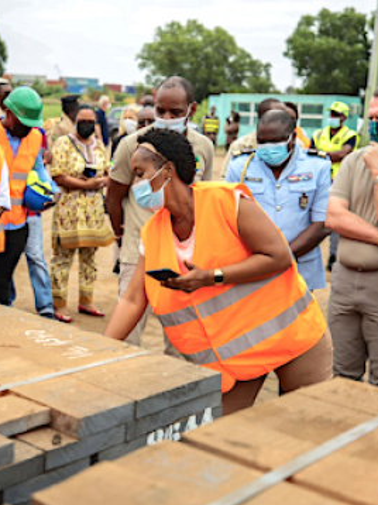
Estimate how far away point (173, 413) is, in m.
2.21
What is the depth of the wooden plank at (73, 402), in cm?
198.7
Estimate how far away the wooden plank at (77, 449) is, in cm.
190.3
